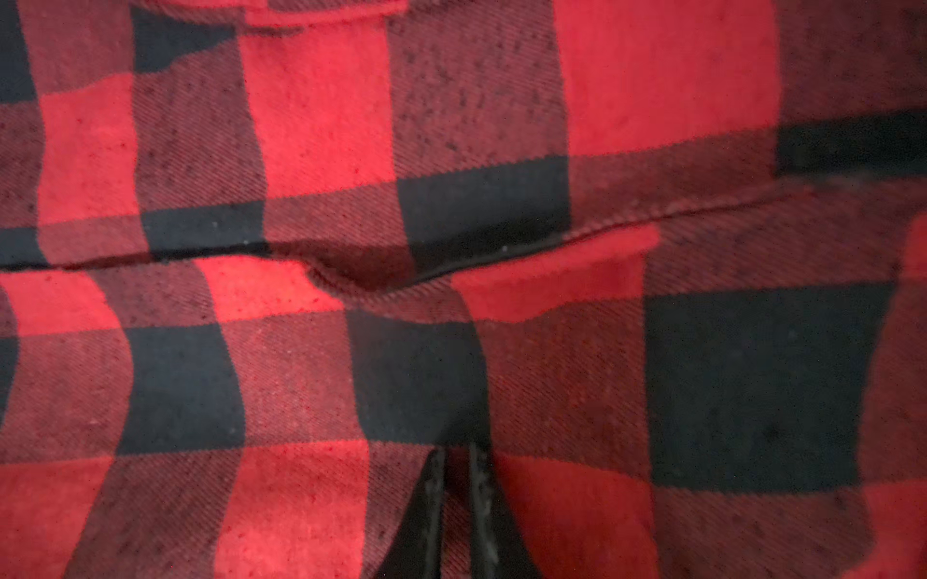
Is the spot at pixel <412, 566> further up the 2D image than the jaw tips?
no
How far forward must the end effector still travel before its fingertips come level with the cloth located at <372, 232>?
1.0 in
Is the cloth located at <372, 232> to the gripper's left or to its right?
left
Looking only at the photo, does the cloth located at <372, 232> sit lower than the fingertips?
no
